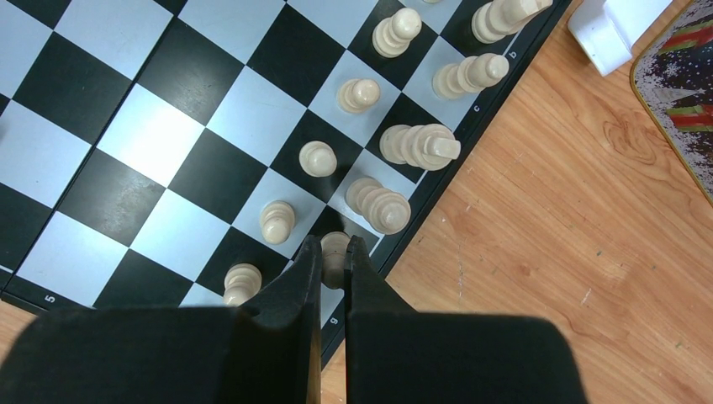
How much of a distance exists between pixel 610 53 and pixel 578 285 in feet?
0.45

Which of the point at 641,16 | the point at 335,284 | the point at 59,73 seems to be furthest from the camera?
the point at 641,16

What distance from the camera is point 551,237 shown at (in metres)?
0.22

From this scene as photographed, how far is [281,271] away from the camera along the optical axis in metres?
0.17

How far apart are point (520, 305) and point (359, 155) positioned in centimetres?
14.1

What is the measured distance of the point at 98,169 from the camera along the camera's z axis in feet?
0.49

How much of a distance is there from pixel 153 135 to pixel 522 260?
20.7 centimetres

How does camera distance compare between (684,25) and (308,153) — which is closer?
(308,153)

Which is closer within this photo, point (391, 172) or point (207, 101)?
point (207, 101)

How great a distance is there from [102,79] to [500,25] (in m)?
0.17

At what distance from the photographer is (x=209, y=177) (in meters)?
0.16

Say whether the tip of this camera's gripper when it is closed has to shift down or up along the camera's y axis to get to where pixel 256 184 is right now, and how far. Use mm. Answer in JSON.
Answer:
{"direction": "up", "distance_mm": 26}

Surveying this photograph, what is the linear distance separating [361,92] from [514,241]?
135 millimetres

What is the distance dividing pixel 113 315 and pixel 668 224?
303 millimetres

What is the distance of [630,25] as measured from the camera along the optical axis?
0.18 metres

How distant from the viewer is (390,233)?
13.1 centimetres

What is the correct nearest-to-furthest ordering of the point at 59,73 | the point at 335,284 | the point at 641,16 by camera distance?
1. the point at 335,284
2. the point at 59,73
3. the point at 641,16

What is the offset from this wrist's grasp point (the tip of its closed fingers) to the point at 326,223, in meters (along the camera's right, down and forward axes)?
(-0.007, -0.008, 0.023)

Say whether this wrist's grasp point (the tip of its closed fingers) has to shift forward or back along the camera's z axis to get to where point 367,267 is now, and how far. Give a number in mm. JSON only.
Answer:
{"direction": "back", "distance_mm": 41}

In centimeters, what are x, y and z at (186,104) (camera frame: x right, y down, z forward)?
(-7.1, -4.0, 15.2)

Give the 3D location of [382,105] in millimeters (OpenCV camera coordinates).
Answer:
(14, -44, 168)

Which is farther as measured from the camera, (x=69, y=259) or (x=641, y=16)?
(x=641, y=16)

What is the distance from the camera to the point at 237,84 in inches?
6.08

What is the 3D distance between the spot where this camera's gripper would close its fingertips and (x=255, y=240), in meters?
0.04

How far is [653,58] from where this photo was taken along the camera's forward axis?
198 mm

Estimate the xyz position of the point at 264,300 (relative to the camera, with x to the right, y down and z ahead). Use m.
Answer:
(-0.020, 0.023, 0.082)

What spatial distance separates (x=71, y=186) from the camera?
0.15 metres
